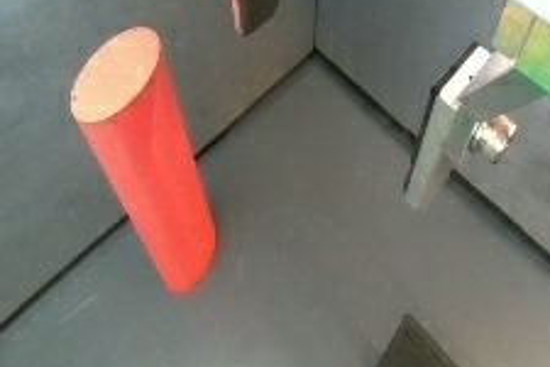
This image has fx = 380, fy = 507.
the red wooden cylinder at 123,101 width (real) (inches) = 2.0
